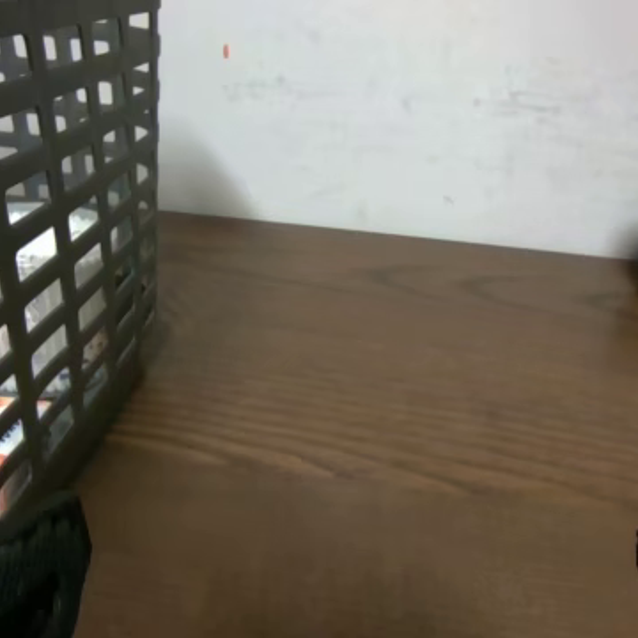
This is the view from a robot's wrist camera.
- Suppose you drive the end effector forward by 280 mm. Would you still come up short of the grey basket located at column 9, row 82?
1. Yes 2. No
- 2.
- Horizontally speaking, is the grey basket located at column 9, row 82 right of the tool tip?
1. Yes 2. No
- 2.
